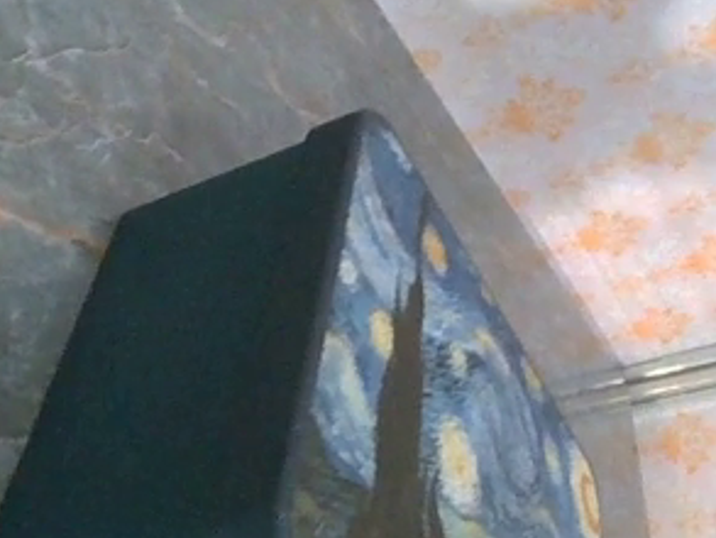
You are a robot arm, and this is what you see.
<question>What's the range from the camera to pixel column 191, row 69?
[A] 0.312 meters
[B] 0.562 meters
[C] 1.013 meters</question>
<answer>[A]</answer>
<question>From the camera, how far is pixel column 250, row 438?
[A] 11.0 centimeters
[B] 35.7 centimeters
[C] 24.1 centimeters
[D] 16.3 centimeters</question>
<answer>[D]</answer>
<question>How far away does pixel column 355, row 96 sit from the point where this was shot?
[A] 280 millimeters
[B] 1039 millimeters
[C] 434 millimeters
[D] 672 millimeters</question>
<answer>[C]</answer>
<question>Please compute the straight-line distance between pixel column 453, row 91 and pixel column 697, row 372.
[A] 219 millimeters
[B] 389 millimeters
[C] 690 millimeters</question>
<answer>[B]</answer>
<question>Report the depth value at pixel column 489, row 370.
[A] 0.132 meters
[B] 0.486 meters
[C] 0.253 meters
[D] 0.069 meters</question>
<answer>[C]</answer>
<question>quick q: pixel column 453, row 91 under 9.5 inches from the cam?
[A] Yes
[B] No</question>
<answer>[B]</answer>
